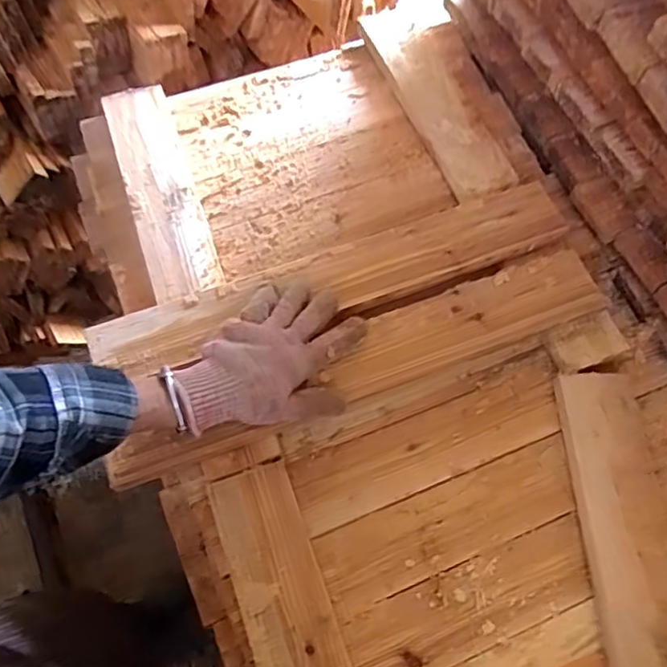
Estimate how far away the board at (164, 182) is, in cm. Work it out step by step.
Edges: (133, 90), (193, 297)
Actual span ≈ 24.0 cm
Span in pixels = √((193 − 133)² + (297 − 90)²) = 216 px
Focal length ≈ 570 px
Depth = focal length × actual span ÷ span in pixels = 570 × 24.0 ÷ 216 = 63.3 cm
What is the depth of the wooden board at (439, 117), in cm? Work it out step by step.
Edges: (389, 10), (486, 194)
Actual span ≈ 25.1 cm
Span in pixels = √((486 − 389)² + (194 − 10)²) = 208 px
Depth = focal length × actual span ÷ span in pixels = 570 × 25.1 ÷ 208 = 68.8 cm
